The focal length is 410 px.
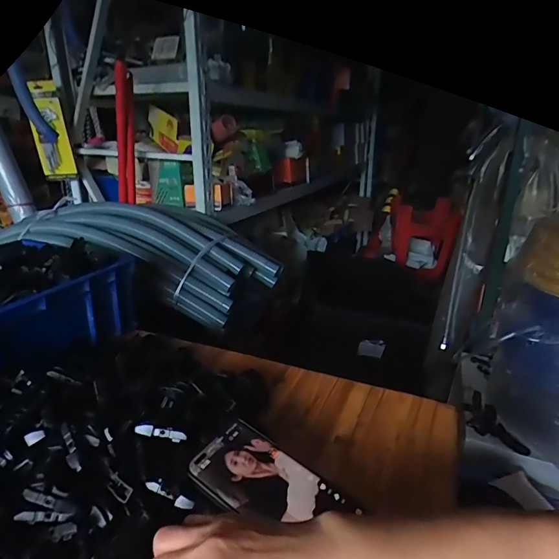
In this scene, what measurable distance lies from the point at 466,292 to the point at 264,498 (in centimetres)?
100.4

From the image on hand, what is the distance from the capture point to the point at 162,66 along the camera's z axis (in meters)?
1.042

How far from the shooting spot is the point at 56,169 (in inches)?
46.04

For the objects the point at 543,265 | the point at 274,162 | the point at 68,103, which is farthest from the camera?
the point at 274,162

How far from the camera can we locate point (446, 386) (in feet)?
4.235

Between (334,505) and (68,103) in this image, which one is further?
(68,103)

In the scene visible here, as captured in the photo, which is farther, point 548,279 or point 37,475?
point 548,279

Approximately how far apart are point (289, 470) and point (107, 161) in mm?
1115

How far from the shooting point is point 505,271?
3.357 ft

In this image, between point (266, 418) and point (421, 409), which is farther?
point (421, 409)

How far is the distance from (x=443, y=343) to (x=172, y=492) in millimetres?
1006

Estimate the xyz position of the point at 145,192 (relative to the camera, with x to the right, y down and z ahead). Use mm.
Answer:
(-393, -256, 1195)

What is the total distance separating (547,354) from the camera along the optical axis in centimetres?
75.7

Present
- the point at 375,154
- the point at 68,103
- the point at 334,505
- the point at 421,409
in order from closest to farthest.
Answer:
the point at 334,505 → the point at 421,409 → the point at 68,103 → the point at 375,154

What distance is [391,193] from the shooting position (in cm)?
274.6

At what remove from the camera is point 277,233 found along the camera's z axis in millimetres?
1591

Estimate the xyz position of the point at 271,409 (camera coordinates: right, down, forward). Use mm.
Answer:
(-10, 157, 489)

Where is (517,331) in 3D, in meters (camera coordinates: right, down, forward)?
(0.464, 0.101, 0.791)

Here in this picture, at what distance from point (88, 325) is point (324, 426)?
379 millimetres

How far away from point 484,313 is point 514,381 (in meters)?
0.511

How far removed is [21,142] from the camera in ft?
5.401

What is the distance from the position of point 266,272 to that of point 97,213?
403mm

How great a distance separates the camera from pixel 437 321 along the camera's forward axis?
3.734ft
